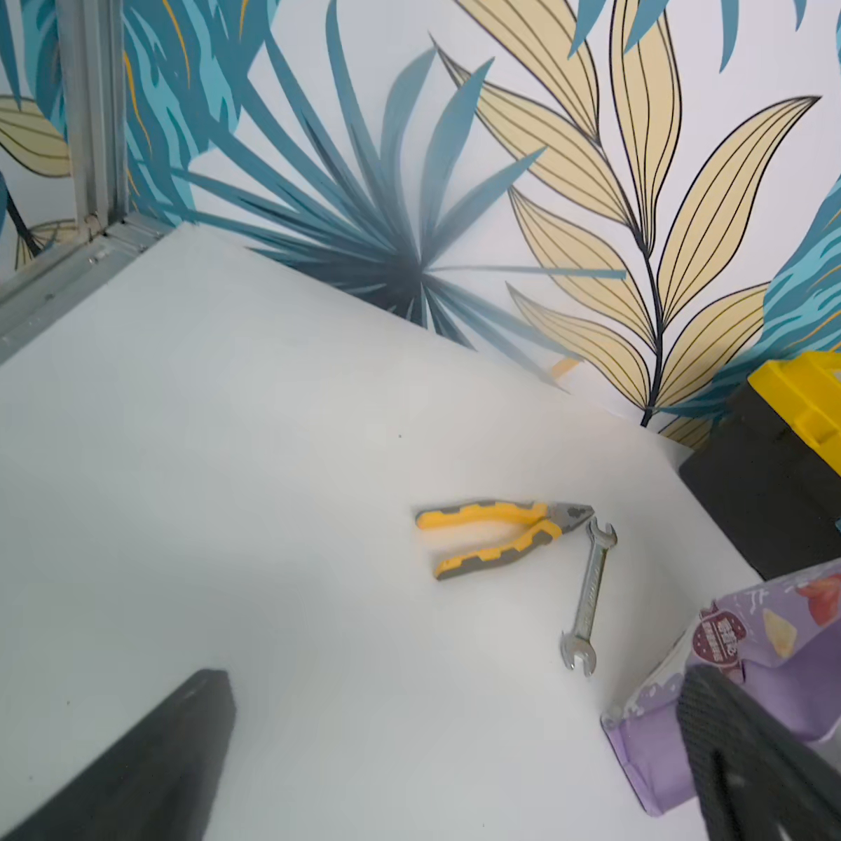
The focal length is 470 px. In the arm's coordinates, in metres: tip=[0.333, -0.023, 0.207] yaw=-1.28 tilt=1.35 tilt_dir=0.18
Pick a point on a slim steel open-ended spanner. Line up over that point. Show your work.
Slim steel open-ended spanner: pixel (589, 598)
Going straight down, the gripper lands: below the picture
Offset right in the picture: about 0.209 m
Offset up in the picture: about 0.160 m
Picture right, in the arm's axes = (cos(yaw), sin(yaw)) = (cos(-1.28), sin(-1.28)) = (0.287, -0.958)
Picture up, in the arm's axes = (-sin(yaw), cos(yaw)) = (0.958, 0.287)
Move = offset right * picture right + offset up * picture up = 0.209 * (0.287, -0.958) + 0.160 * (0.958, 0.287) = (0.213, -0.154) m
Goal = tip + move = (0.333, -0.023) + (0.213, -0.154) = (0.546, -0.177) m
Distance to move = sqrt(0.213^2 + (-0.154)^2) = 0.263 m
Already lined up (within 0.02 m)? 0.263 >= 0.02, so no
